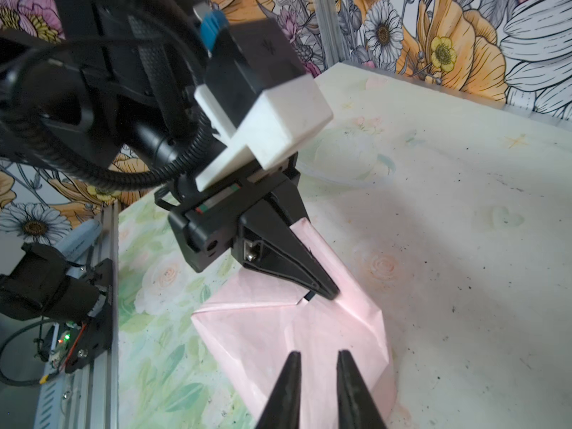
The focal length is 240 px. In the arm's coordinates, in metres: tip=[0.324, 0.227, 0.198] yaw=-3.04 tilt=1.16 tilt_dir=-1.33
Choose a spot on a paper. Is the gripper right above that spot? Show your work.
Paper: at (257, 320)
Spot straight below the gripper: (374, 402)
Gap right in the picture: about -0.059 m
Gap up in the picture: about 0.038 m
Picture right, in the arm's axes = (cos(yaw), sin(yaw)) = (cos(-3.04), sin(-3.04)) = (-0.995, -0.101)
Picture up, in the arm's axes = (-sin(yaw), cos(yaw)) = (0.101, -0.995)
Move = gap right * picture right + gap up * picture up = -0.059 * (-0.995, -0.101) + 0.038 * (0.101, -0.995) = (0.063, -0.032) m
Goal = tip + move = (0.324, 0.227) + (0.063, -0.032) = (0.387, 0.195) m
Distance to move = sqrt(0.063^2 + (-0.032)^2) = 0.071 m
Lined up (within 0.02 m)? 0.071 >= 0.02, so no
